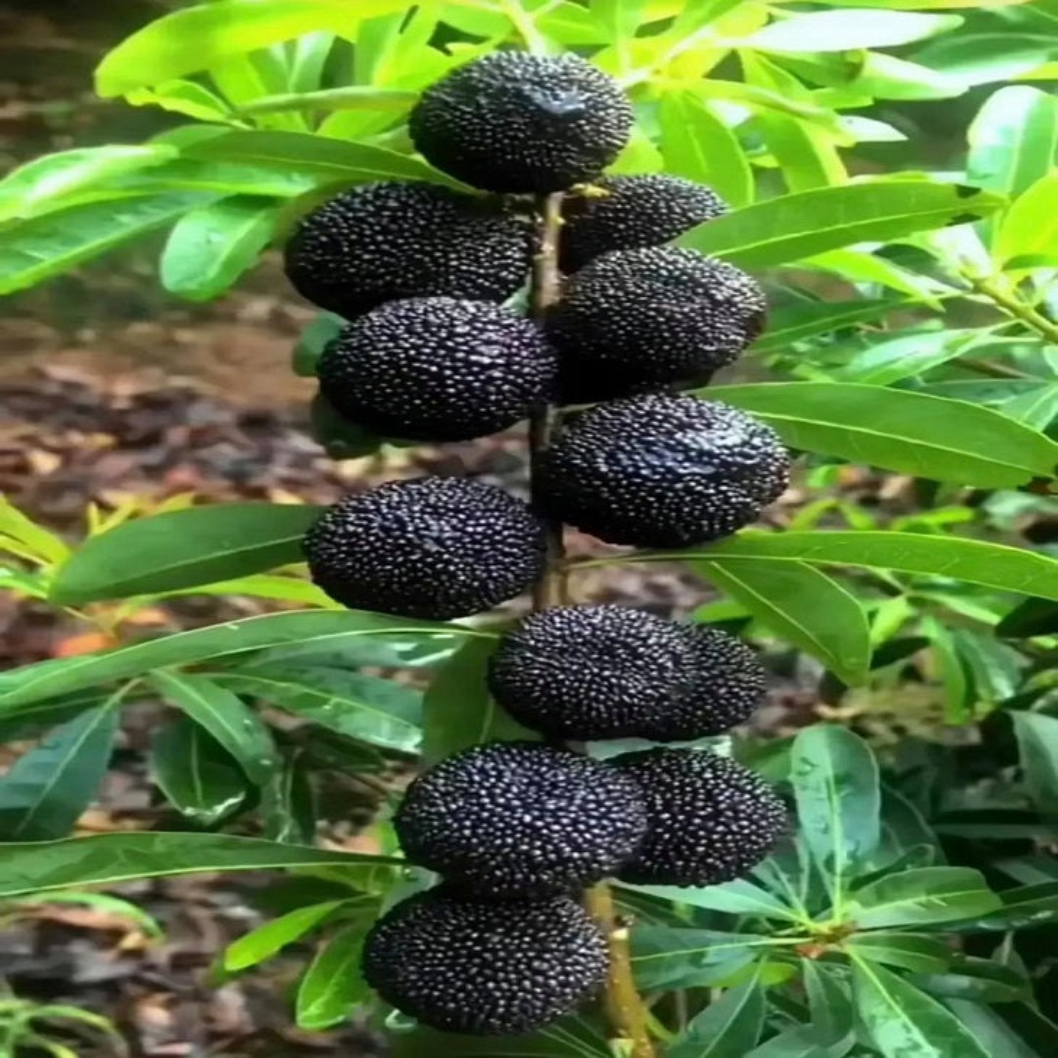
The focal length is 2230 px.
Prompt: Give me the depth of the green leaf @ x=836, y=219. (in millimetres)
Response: 311

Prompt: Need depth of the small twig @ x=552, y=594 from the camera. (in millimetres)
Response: 309

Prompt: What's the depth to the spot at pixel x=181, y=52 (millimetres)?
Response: 314

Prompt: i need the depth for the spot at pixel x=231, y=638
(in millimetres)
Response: 310

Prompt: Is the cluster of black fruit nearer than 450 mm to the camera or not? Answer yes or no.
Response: yes

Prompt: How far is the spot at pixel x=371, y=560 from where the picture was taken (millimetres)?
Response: 289

